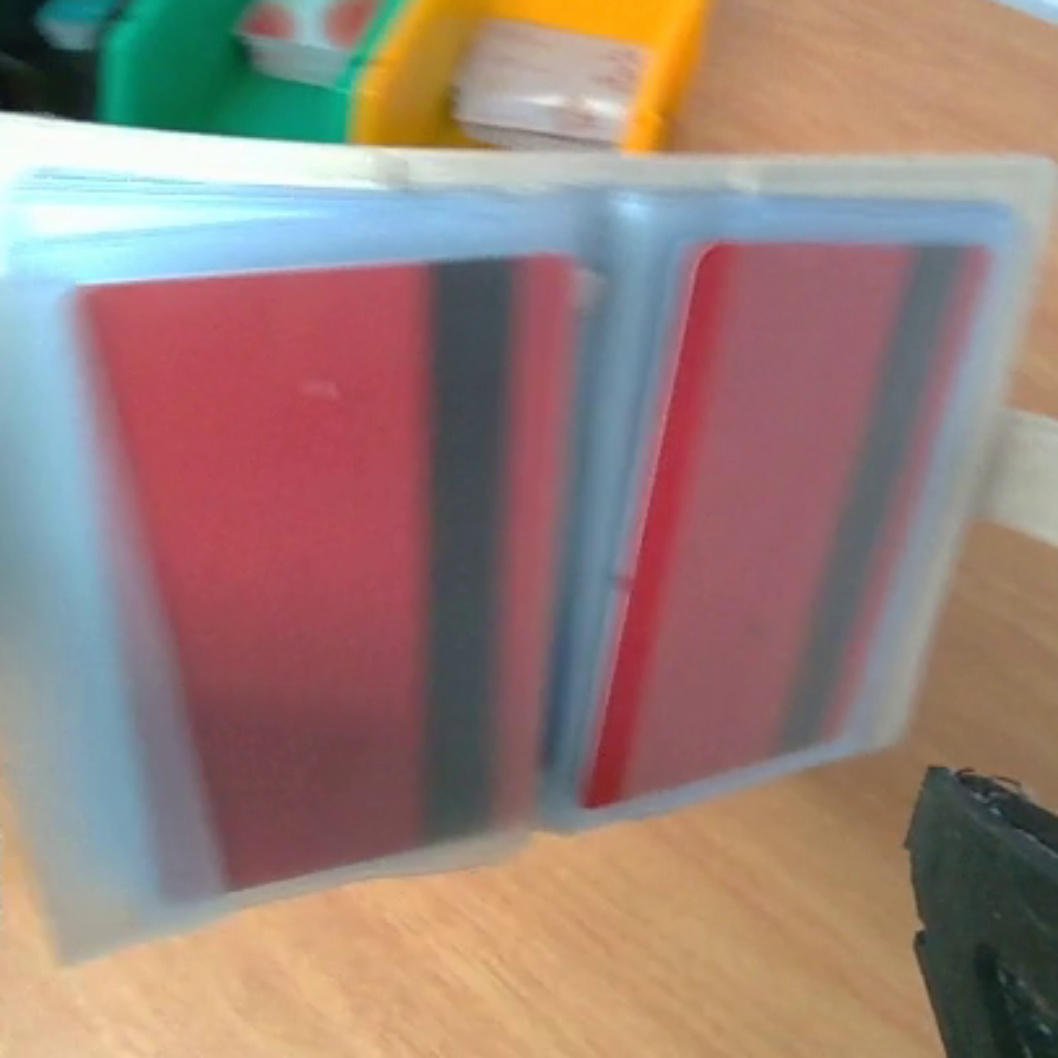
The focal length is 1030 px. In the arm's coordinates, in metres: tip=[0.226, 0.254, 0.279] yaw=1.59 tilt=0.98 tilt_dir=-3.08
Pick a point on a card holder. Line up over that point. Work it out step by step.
Card holder: at (477, 529)
Spot straight below the gripper: (506, 993)
Gap right in the image ≈ 0.003 m
Gap up in the image ≈ 0.037 m
Image right, in the arm's axes = (cos(yaw), sin(yaw)) = (cos(1.59), sin(1.59)) = (-0.019, 1.000)
Image up, in the arm's axes = (-sin(yaw), cos(yaw)) = (-1.000, -0.019)
Move = gap right × image right + gap up × image up = 0.003 × (-0.019, 1.000) + 0.037 × (-1.000, -0.019) = (-0.037, 0.002) m
Goal = tip + move = (0.226, 0.254) + (-0.037, 0.002) = (0.189, 0.256) m
Distance to move = √((-0.037)² + 0.002²) = 0.037 m
Lined up before moving (within 0.02 m)? 0.037 ≥ 0.02, so no
